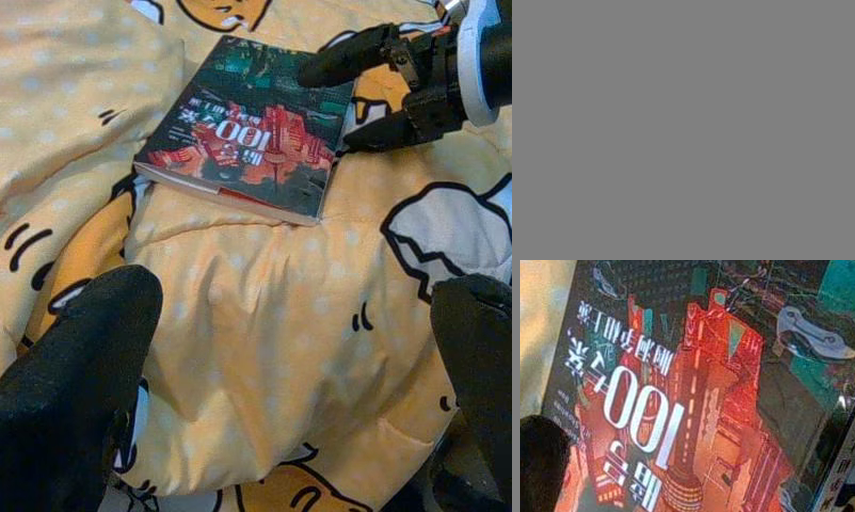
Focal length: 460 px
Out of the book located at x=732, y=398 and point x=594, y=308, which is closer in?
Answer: The book located at x=732, y=398.
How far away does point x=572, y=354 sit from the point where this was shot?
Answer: Approximately 7.3 inches.
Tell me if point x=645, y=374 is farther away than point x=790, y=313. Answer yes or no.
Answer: Yes.
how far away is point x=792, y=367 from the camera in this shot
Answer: Approximately 4.2 inches.
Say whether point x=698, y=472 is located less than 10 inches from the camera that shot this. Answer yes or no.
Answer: Yes.
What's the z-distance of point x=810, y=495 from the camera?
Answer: Approximately 4.1 inches.
